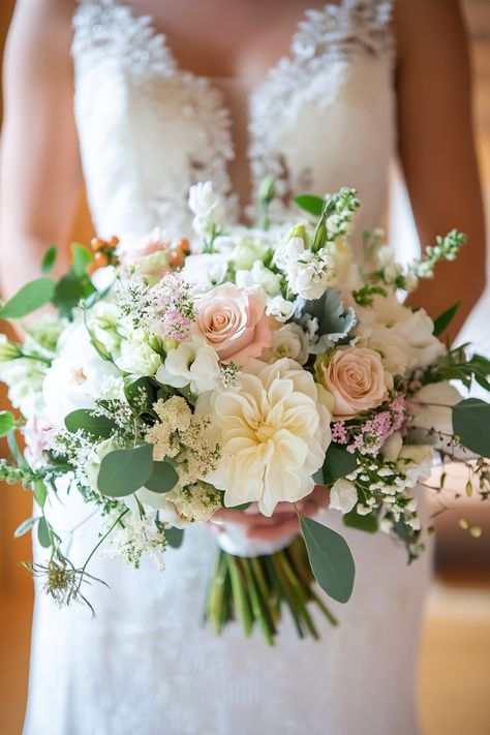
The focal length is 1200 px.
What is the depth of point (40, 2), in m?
1.235
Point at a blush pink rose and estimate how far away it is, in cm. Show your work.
Position in the image: (234, 323)
Opposite edges: (208, 292), (261, 355)
Span in pixels = √((261 - 208)² + (355 - 292)²) = 82 px
True span ≈ 5.4 cm
Depth = focal length × true span / span in pixels = 1200 × 5.4 / 82 = 79.0 cm
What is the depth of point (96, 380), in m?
0.807
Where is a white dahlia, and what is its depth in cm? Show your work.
Position in the image: (267, 434)
Opposite edges: (261, 511), (279, 360)
Span in pixels = √((279 - 261)² + (511 - 360)²) = 152 px
True span ≈ 9.8 cm
Depth = focal length × true span / span in pixels = 1200 × 9.8 / 152 = 77.4 cm
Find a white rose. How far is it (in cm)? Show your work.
Position in the image: (73, 376)
Opposite edges: (56, 426), (86, 329)
Span in pixels = √((86 - 56)² + (426 - 329)²) = 102 px
True span ≈ 7.0 cm
Depth = focal length × true span / span in pixels = 1200 × 7.0 / 102 = 82.4 cm
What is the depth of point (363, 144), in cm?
122.1
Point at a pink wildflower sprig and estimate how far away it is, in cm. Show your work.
Position in the image: (372, 427)
Opposite edges: (339, 443), (409, 406)
Span in pixels = √((409 - 339)² + (443 - 406)²) = 79 px
True span ≈ 5.4 cm
Depth = focal length × true span / span in pixels = 1200 × 5.4 / 79 = 82.0 cm
